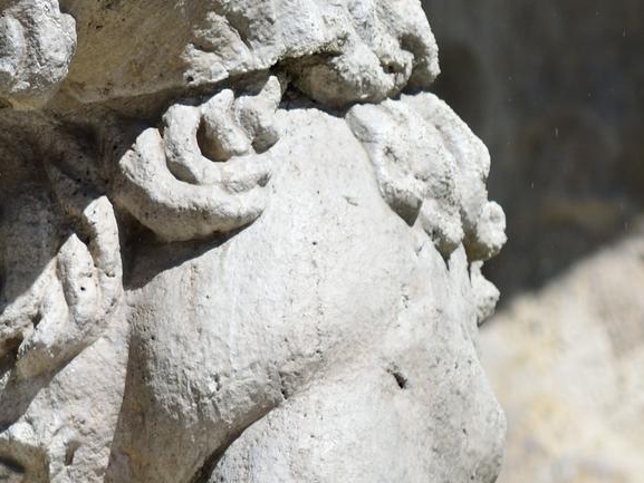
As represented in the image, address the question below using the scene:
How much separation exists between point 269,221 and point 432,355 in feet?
0.59

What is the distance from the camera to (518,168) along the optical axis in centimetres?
681

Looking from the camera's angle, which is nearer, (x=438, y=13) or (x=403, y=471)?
(x=403, y=471)

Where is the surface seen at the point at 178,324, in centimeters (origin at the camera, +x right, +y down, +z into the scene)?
(-11, 6, 456)

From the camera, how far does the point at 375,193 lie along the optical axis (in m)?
4.74

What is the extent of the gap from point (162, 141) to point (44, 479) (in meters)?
0.28

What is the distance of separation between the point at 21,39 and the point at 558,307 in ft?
7.65

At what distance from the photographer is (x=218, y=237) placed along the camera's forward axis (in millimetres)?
4617

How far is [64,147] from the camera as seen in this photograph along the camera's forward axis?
4734 millimetres

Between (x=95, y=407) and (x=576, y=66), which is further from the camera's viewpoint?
(x=576, y=66)

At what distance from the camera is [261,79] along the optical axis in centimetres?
472

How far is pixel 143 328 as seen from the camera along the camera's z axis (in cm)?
460

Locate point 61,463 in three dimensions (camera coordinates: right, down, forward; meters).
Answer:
(-0.20, 0.17, 4.62)

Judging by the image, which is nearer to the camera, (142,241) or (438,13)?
(142,241)

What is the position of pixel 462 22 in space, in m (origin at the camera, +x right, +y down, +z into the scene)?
(0.16, -0.24, 6.75)

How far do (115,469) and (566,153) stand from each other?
2.24 metres

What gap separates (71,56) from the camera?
15.0 feet

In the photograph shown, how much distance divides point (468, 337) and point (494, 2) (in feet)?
6.37

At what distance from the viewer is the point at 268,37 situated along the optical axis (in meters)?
4.70

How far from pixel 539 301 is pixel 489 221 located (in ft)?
5.75

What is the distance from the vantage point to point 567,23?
6.81m
